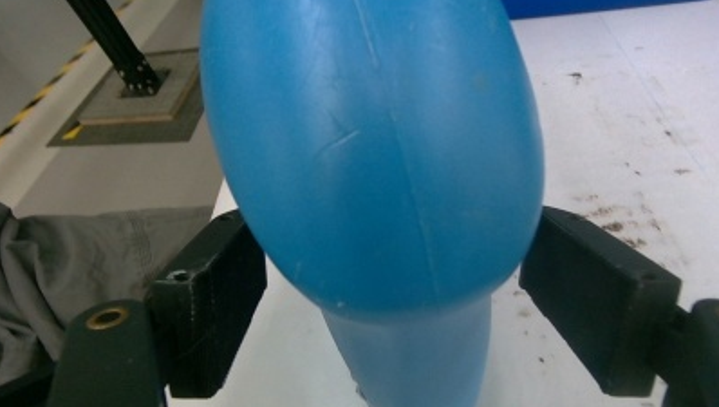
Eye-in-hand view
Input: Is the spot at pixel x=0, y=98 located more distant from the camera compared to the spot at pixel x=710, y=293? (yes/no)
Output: Yes.
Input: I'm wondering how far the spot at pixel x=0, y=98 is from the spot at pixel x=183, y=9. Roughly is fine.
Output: 0.87 m.
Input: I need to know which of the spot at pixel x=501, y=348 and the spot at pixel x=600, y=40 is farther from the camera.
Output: The spot at pixel x=600, y=40.
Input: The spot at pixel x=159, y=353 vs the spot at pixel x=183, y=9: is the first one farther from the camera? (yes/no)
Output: No.
